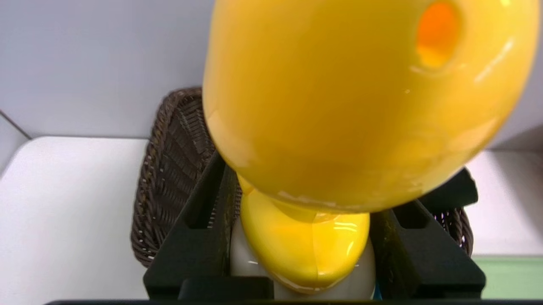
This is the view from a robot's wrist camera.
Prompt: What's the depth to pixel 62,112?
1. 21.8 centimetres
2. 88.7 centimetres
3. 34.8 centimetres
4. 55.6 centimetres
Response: 3

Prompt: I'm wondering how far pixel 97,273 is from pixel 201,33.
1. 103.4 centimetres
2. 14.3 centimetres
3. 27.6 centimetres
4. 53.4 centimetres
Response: 3

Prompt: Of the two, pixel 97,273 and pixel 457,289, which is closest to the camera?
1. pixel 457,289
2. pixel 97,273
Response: 1

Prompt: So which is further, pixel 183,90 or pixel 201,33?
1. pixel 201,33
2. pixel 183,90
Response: 2

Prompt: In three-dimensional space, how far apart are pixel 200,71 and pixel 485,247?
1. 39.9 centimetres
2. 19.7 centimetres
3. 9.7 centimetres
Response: 1

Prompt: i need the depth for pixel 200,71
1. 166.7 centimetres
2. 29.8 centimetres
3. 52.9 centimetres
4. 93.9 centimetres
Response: 2

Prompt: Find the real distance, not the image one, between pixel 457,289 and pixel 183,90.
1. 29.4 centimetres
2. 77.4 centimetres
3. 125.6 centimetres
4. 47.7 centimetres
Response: 1

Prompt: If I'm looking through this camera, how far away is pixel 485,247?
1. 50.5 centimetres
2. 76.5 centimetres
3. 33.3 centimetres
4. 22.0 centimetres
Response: 3

